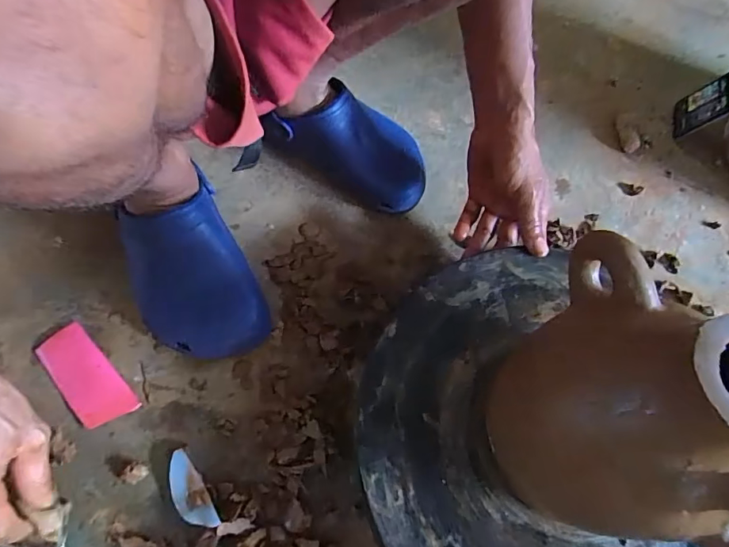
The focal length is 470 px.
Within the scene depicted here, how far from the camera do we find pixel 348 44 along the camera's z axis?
44.5 cm

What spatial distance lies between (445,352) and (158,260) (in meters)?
0.28

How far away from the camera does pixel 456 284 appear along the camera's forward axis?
0.43 m

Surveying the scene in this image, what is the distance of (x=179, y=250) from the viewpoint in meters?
0.46

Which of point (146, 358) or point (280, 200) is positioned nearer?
point (146, 358)

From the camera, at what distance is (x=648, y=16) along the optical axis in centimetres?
77.0

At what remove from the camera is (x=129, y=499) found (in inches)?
16.47

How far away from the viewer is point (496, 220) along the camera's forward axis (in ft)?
1.62

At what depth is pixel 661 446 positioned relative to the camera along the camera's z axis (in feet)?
0.77

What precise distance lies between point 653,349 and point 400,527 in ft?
0.71

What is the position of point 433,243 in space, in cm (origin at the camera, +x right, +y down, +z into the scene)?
(8.2, -3.5, 54.8)

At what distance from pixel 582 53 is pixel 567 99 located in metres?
0.10

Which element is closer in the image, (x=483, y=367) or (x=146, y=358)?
(x=483, y=367)

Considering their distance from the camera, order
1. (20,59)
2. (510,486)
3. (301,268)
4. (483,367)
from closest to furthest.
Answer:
(20,59), (510,486), (483,367), (301,268)

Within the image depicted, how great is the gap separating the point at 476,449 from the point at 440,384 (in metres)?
0.06

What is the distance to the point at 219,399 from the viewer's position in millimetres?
460

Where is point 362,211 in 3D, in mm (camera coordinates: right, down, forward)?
(-2, -74, 562)

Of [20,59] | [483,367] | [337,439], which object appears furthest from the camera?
[337,439]

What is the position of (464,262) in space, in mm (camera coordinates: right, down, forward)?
(95, -10, 440)

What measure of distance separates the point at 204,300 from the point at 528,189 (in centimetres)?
32.0

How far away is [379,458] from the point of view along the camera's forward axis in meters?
0.36

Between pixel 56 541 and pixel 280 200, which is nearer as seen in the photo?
pixel 56 541

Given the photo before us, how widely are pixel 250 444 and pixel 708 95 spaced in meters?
0.73
